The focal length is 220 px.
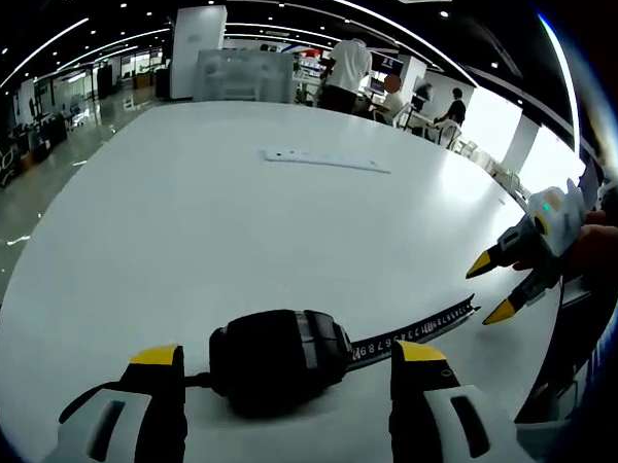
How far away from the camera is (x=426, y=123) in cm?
327.8

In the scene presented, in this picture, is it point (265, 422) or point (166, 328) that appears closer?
point (265, 422)

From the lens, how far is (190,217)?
241 millimetres

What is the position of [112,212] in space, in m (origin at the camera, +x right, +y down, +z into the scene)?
(-0.271, -0.030, 0.213)

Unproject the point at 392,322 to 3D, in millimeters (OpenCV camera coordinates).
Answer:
(87, 92, 199)

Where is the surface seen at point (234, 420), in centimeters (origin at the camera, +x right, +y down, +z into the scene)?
(-5.2, 13.6, 10.7)

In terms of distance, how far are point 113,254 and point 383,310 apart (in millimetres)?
304

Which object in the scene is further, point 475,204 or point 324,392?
point 475,204

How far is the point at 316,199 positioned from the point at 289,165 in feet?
0.36

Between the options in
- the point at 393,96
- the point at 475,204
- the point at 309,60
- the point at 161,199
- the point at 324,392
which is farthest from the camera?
the point at 309,60

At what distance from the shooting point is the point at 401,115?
10.415ft

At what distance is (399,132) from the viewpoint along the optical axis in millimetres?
958

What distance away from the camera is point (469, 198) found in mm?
563

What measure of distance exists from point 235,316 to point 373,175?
1.289ft

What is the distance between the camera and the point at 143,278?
16.8cm

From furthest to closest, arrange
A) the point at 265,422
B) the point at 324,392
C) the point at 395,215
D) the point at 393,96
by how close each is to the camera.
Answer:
the point at 393,96 > the point at 395,215 > the point at 324,392 > the point at 265,422

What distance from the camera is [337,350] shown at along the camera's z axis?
0.310 feet

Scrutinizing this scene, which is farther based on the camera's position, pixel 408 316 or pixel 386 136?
pixel 386 136

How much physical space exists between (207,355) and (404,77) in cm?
507.7

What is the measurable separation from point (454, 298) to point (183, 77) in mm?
5689

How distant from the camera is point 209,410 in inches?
4.22

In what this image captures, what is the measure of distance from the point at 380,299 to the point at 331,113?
2.867 feet

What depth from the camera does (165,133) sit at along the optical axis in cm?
42.4
